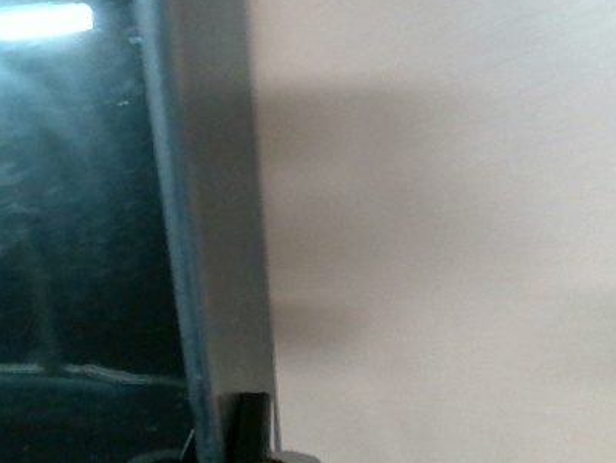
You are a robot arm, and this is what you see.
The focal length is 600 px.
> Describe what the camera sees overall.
A dark, glossy panel with a raised grey edge fills the left part of the view, and a bright light reflects near its top. The rest is a plain, pale surface with soft shadows on it. The picture is somewhat blurry and grainy.
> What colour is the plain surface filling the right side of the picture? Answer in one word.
Beige
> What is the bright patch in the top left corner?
It is a bright light reflected on a shiny dark surface.
> How far off is the point at [194, 143] from whoever took this picture (millimetres)? Digits only.
104
